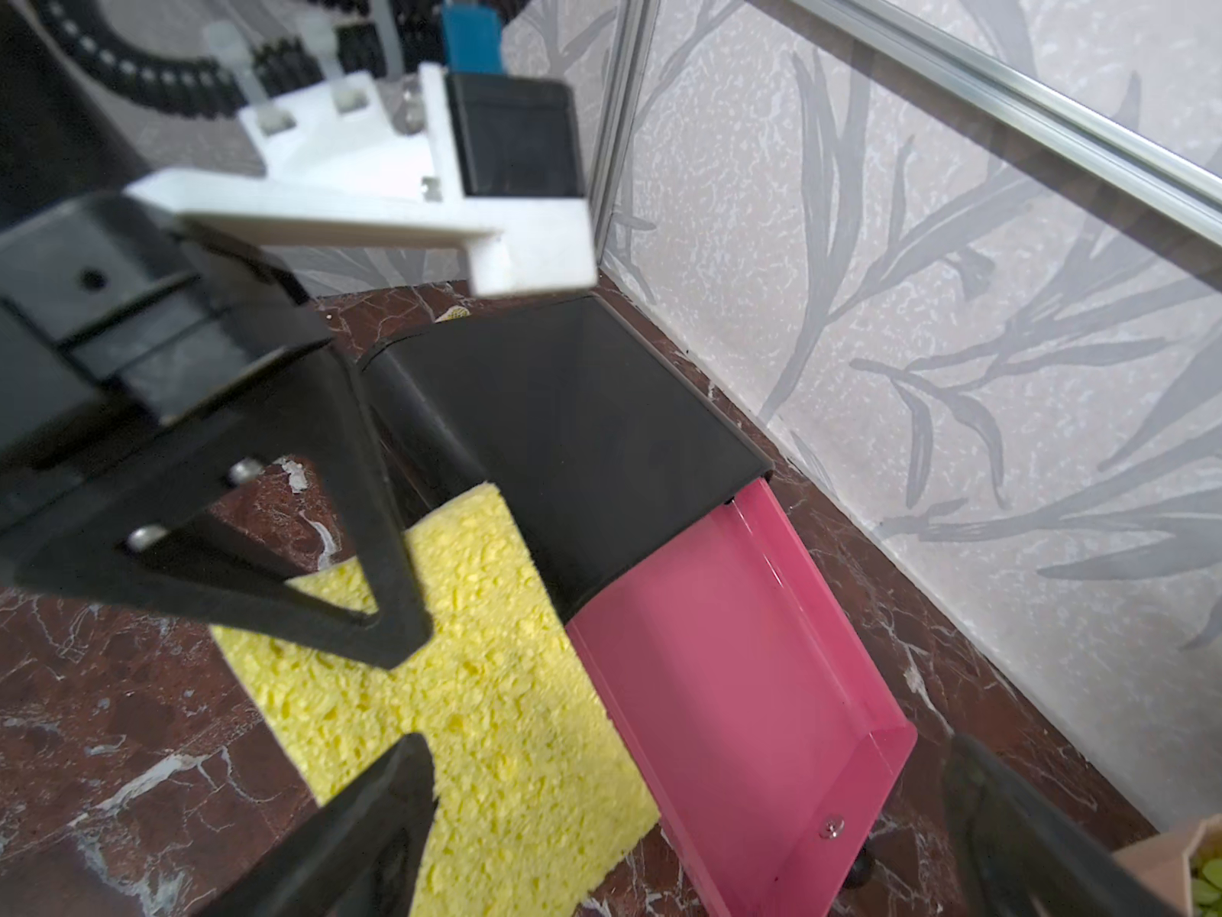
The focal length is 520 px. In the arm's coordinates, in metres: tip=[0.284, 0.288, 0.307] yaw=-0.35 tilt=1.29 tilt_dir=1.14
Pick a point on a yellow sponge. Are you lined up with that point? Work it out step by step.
Yellow sponge: pixel (547, 810)
Where the gripper would land, going straight down: (591, 870)
Gap right in the picture ≈ -0.017 m
Gap up in the picture ≈ 0.011 m
Picture right, in the arm's axes = (cos(yaw), sin(yaw)) = (cos(-0.35), sin(-0.35)) = (0.939, -0.343)
Picture up, in the arm's axes = (-sin(yaw), cos(yaw)) = (0.343, 0.939)
Move = gap right × picture right + gap up × picture up = -0.017 × (0.939, -0.343) + 0.011 × (0.343, 0.939) = (-0.012, 0.016) m
Target = tip + move = (0.284, 0.288) + (-0.012, 0.016) = (0.272, 0.304) m
Distance to move = √((-0.012)² + 0.016²) = 0.02000 m
Lined up (within 0.02 m)? 0.02000 ≥ 0.02, so no
